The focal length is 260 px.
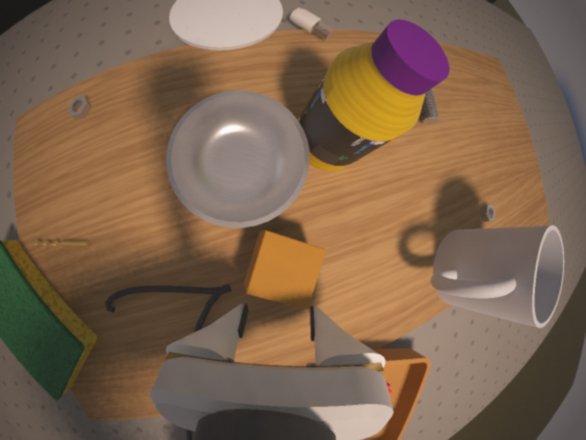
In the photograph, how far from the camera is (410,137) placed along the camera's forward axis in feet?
0.635

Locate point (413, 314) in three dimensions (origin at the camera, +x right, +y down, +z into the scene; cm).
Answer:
(9.9, 7.8, 18.5)

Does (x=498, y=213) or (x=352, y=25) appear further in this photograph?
(x=498, y=213)

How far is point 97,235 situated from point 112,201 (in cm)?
2.6

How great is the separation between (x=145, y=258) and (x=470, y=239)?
233 millimetres

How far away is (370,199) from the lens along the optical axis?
18.1cm

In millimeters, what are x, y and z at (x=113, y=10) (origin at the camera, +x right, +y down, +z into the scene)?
(-172, -201, 143)

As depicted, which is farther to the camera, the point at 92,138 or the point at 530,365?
the point at 530,365

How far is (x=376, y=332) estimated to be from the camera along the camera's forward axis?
177mm

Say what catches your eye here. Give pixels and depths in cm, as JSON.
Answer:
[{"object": "bottle", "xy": [372, 94], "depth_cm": 9.0}, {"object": "bowl", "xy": [237, 159], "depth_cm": 15.7}, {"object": "mug", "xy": [499, 263], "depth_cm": 12.7}, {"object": "nut", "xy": [76, 106], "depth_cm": 13.2}, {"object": "sponge", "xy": [40, 324], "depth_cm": 9.9}, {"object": "cube", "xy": [283, 269], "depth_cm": 13.0}]

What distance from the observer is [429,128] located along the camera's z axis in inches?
7.87

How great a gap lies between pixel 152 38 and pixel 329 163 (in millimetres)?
181

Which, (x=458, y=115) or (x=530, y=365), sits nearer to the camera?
(x=458, y=115)

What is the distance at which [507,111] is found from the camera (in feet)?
0.794

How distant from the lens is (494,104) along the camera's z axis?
0.769 feet

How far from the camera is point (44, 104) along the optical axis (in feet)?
0.413

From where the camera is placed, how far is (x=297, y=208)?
0.168m

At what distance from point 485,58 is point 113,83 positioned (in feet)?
1.475
